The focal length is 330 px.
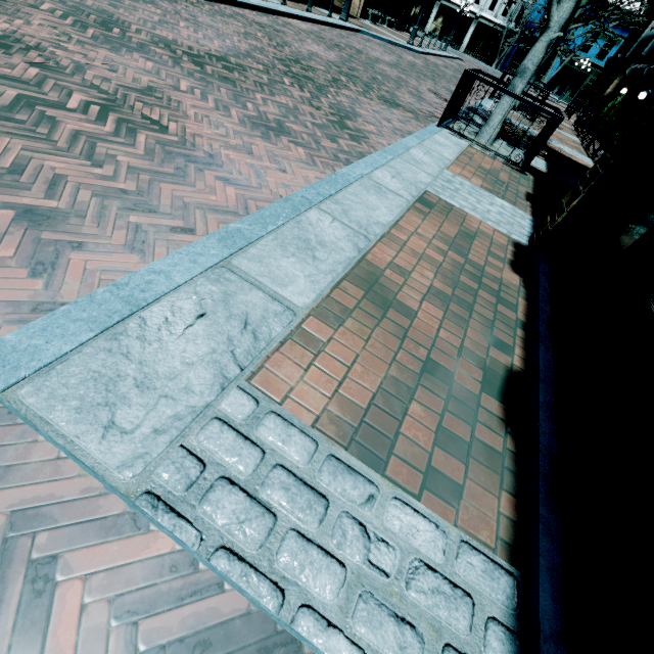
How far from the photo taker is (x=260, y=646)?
1136 mm

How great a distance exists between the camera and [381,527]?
4.50 feet

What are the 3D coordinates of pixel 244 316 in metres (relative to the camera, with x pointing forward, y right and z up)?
(1.89, -0.47, 0.06)

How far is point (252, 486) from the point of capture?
52.0 inches

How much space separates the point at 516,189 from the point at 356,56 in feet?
28.3

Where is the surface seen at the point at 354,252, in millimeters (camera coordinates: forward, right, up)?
(2697, 223, 611)

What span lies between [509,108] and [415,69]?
926 cm

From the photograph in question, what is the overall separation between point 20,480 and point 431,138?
23.4 feet

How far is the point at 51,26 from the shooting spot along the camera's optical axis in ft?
13.8

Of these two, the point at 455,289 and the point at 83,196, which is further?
the point at 455,289

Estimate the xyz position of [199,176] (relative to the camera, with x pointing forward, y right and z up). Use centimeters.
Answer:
(299, -116, 138)

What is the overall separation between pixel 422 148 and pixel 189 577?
242 inches

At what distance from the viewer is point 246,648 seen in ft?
3.68

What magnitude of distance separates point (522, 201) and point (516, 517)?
209 inches

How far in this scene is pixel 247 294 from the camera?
2.01m

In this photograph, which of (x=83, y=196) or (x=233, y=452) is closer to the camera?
(x=233, y=452)

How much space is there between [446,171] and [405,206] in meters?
2.01

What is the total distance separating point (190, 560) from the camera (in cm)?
122

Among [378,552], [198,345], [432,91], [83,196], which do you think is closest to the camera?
[378,552]

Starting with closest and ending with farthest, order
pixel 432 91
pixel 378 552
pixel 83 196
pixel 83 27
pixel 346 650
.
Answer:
pixel 346 650, pixel 378 552, pixel 83 196, pixel 83 27, pixel 432 91

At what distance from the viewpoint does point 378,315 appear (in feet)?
7.57

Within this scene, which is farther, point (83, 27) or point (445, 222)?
point (83, 27)

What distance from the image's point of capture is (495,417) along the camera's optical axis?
2.02 m
